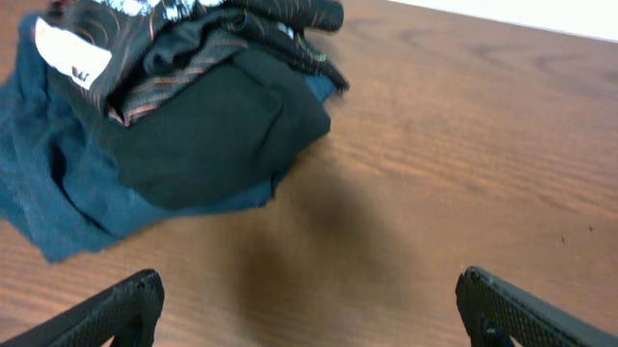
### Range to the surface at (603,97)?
Looks like 43.2cm.

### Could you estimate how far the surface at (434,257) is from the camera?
Depth: 28.9cm.

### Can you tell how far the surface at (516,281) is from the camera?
I'd estimate 28.4cm.

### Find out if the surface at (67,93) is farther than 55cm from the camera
No

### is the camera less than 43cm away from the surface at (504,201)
Yes

